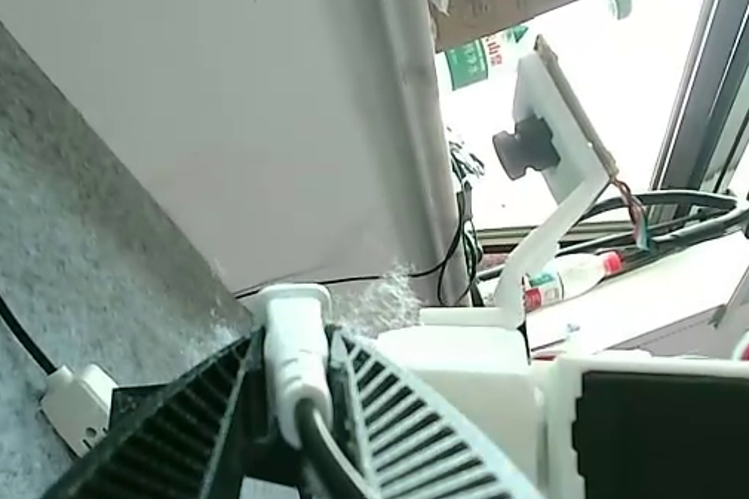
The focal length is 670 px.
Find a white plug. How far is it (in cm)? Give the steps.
Location: (74, 403)
Opposite edges: (55, 428), (107, 375)
Apparent size = √((107 - 55)² + (428 - 375)²) = 74 px
Actual size ≈ 3.2 cm
Distance = focal length × actual size / apparent size = 670 × 3.2 / 74 = 29.0 cm
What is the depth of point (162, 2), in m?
0.463
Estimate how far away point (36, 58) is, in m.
0.463
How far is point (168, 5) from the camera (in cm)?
46.6
